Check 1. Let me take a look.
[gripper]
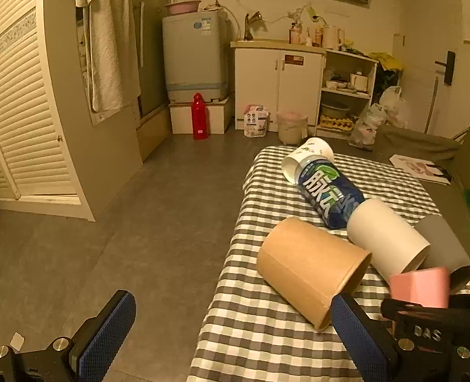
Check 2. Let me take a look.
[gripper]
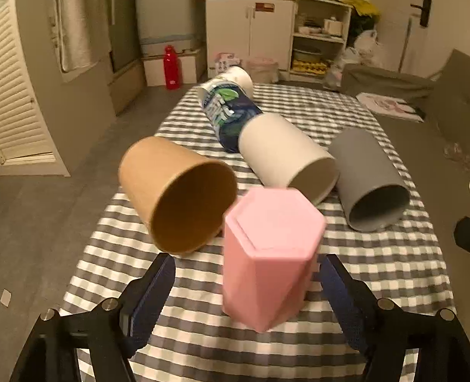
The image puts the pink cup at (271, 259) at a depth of 3.9 inches.
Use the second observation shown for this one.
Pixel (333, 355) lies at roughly 5.3 inches from the camera.
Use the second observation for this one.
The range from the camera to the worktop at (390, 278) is 6.9 inches.
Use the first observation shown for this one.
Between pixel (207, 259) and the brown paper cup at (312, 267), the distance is 30.7 inches.
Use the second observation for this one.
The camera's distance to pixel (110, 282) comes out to 7.1 inches.
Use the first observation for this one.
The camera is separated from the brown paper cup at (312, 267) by 7.1 inches.
